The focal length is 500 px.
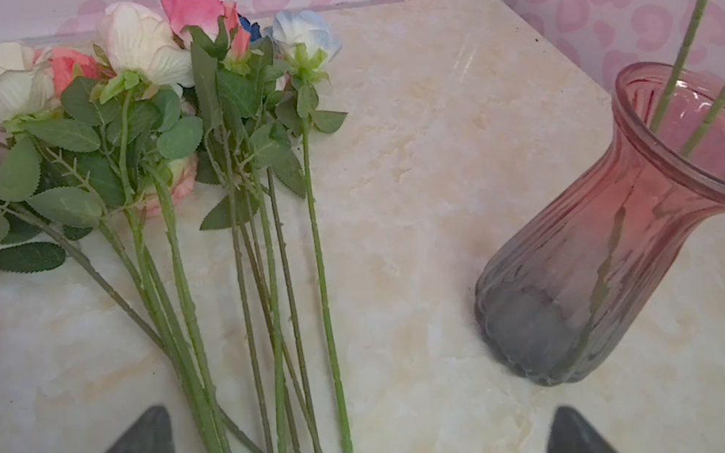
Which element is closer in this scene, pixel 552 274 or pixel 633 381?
pixel 552 274

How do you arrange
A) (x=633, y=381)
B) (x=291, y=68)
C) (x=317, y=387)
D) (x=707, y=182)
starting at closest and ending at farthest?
(x=707, y=182) < (x=317, y=387) < (x=633, y=381) < (x=291, y=68)

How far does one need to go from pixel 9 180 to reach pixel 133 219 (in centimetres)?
9.8

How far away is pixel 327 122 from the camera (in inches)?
19.95

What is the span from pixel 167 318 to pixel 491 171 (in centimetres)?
34.6

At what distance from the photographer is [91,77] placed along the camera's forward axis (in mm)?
391

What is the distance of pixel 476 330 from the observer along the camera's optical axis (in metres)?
0.41

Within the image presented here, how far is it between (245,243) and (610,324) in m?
0.27

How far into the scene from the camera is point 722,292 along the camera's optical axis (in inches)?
19.89

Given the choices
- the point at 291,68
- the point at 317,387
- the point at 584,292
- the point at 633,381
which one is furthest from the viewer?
the point at 291,68

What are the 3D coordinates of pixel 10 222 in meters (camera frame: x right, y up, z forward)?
(-0.256, 0.005, 0.360)

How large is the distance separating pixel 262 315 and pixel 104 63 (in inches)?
9.01

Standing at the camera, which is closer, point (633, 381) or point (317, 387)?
point (317, 387)

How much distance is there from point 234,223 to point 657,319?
383 mm

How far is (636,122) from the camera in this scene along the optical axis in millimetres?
248

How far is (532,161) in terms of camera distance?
55.5 cm

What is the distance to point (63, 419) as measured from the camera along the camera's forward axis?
313 mm

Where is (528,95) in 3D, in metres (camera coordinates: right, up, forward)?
(0.214, 0.162, 0.631)

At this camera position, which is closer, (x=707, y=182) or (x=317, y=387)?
(x=707, y=182)

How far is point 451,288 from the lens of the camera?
0.43 metres

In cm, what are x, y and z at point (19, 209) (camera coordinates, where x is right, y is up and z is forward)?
(-24.8, 1.3, 35.6)

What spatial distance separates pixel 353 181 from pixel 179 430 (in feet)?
0.79

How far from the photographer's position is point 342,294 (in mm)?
405
